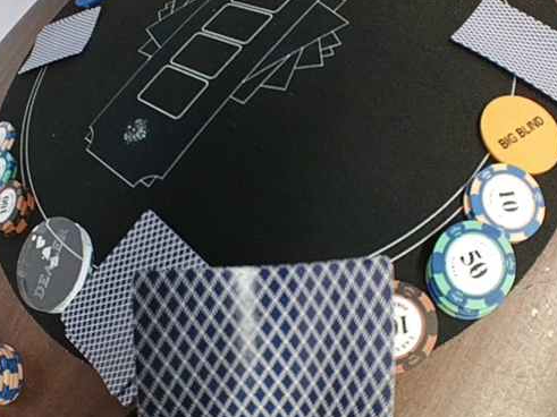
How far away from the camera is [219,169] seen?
0.208m

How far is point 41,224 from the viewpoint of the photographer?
21.4cm

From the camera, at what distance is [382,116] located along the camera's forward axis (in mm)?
199

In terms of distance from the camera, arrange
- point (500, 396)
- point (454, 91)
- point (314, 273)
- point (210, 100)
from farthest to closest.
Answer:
1. point (210, 100)
2. point (454, 91)
3. point (500, 396)
4. point (314, 273)

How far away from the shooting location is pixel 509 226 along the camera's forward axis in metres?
0.156

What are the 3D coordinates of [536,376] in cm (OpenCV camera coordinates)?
(11.9, 7.5, 13.6)

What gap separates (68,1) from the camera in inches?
13.54

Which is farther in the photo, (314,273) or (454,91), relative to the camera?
(454,91)

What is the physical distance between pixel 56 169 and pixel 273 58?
17.0 cm

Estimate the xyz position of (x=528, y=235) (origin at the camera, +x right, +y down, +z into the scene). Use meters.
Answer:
(0.116, 0.012, 0.152)

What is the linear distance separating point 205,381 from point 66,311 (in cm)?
17.0

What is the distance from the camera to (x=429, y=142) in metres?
0.187

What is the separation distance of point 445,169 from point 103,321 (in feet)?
0.642

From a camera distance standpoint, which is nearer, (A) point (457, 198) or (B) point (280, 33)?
(A) point (457, 198)

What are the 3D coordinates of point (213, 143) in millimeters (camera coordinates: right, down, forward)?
(-37, -38, 215)

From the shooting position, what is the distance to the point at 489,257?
15.0 cm

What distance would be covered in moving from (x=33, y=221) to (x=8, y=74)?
0.713 feet

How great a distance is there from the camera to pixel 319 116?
0.207m

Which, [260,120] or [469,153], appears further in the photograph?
[260,120]

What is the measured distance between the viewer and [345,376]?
63 mm

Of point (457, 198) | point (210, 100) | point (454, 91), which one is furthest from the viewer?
point (210, 100)

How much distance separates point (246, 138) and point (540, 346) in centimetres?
18.7

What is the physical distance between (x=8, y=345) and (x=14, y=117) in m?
0.203
